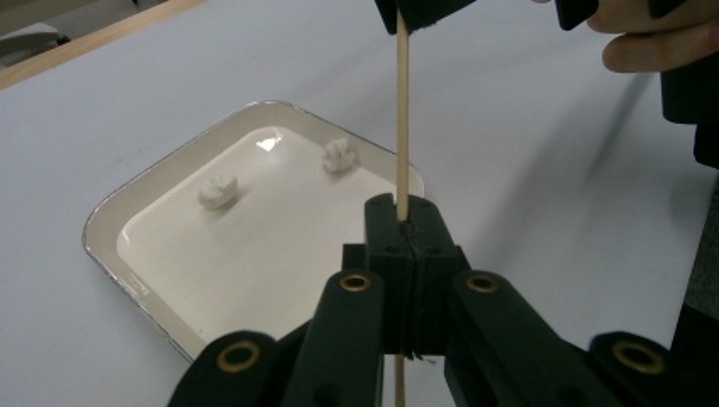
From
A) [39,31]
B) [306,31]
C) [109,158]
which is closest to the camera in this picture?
[109,158]

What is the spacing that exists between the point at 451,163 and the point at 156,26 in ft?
1.173

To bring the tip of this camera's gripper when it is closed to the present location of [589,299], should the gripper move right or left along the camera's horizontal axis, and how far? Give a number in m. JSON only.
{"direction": "right", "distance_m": 0.101}

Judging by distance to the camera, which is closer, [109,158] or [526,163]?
[526,163]

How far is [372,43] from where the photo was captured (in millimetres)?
344

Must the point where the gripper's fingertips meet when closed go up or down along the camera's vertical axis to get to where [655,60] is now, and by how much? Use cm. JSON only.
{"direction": "up", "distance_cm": 7.0}

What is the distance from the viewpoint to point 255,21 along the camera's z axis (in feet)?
1.275

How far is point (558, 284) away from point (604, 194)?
0.241ft

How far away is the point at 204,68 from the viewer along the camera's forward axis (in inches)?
13.02

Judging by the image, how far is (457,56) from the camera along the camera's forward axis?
0.322m

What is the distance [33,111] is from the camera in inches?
11.84

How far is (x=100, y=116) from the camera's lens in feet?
0.957

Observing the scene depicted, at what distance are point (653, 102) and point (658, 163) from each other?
0.068m

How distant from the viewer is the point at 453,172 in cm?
23.4

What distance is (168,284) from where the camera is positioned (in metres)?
0.191

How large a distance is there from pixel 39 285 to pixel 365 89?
0.806 ft

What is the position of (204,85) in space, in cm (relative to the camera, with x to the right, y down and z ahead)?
(-13.1, -10.0, 31.2)

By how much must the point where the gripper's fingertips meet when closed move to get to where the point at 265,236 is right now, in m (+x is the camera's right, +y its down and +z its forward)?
(-0.063, 0.012, 0.095)

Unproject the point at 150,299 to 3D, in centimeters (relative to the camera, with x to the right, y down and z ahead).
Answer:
(-10.4, 4.8, 18.3)

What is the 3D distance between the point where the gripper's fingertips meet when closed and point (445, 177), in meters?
0.129

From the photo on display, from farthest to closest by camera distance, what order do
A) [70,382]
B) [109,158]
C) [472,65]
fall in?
[472,65], [109,158], [70,382]

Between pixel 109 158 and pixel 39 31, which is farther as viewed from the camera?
pixel 39 31

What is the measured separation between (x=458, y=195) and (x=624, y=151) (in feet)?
0.386

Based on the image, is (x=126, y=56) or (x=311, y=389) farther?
(x=126, y=56)

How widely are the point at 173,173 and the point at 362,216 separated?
0.405 feet

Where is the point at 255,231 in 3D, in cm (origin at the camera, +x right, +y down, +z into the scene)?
(-5.9, 1.6, 21.0)

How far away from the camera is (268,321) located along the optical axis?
17.6 centimetres
